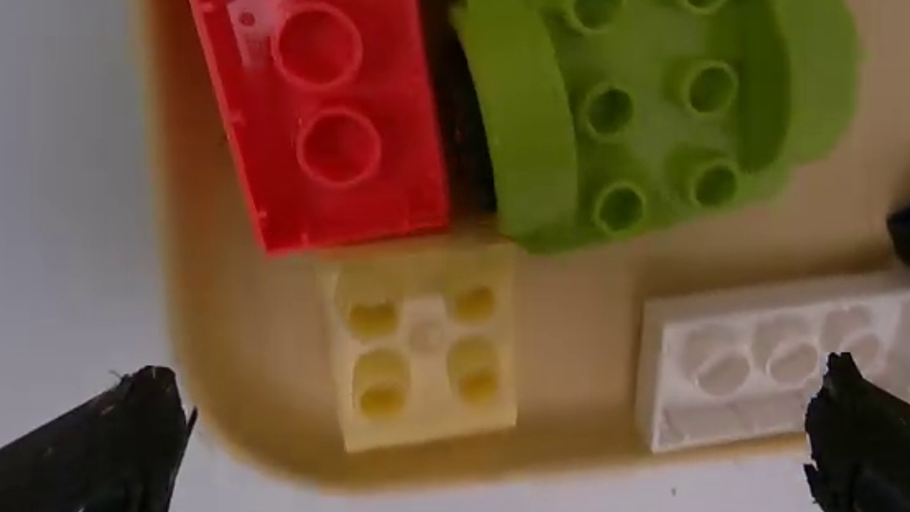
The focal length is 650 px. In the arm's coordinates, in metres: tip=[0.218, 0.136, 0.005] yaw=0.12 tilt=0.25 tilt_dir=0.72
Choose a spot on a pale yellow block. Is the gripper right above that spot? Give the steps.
Pale yellow block: at (425, 346)
Where the gripper would land: (471, 338)
Gap right in the image ≈ -0.008 m
Gap up in the image ≈ 0.000 m
Image right, in the arm's axes = (cos(yaw), sin(yaw)) = (cos(0.12), sin(0.12)) = (0.993, 0.120)
Image up, in the arm's axes = (-sin(yaw), cos(yaw)) = (-0.120, 0.993)
Move = gap right × image right + gap up × image up = -0.008 × (0.993, 0.120) + 0.000 × (-0.120, 0.993) = (-0.008, -0.001) m
Target = tip + move = (0.218, 0.136) + (-0.008, -0.001) = (0.210, 0.135) m
Distance to move = √((-0.008)² + (-0.001)²) = 0.008 m
Lined up (within 0.02 m)? 0.008 < 0.02, so yes
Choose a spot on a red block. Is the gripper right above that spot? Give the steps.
Red block: at (305, 20)
Where the gripper would land: (471, 338)
Gap right in the image ≈ -0.023 m
Gap up in the image ≈ 0.055 m
Image right, in the arm's axes = (cos(yaw), sin(yaw)) = (cos(0.12), sin(0.12)) = (0.993, 0.120)
Image up, in the arm's axes = (-sin(yaw), cos(yaw)) = (-0.120, 0.993)
Move = gap right × image right + gap up × image up = -0.023 × (0.993, 0.120) + 0.055 × (-0.120, 0.993) = (-0.029, 0.052) m
Target = tip + move = (0.218, 0.136) + (-0.029, 0.052) = (0.189, 0.188) m
Distance to move = √((-0.029)² + 0.052²) = 0.060 m
Lined up (within 0.02 m)? 0.060 ≥ 0.02, so no
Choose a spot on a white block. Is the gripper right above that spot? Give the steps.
White block: at (774, 353)
Where the gripper would land: (471, 338)
Gap right in the image ≈ 0.068 m
Gap up in the image ≈ -0.017 m
Image right, in the arm's axes = (cos(yaw), sin(yaw)) = (cos(0.12), sin(0.12)) = (0.993, 0.120)
Image up, in the arm's axes = (-sin(yaw), cos(yaw)) = (-0.120, 0.993)
Move = gap right × image right + gap up × image up = 0.068 × (0.993, 0.120) + (-0.017) × (-0.120, 0.993) = (0.070, -0.009) m
Target = tip + move = (0.218, 0.136) + (0.070, -0.009) = (0.288, 0.127) m
Distance to move = √(0.070² + (-0.009)²) = 0.071 m
Lined up (within 0.02 m)? 0.071 ≥ 0.02, so no
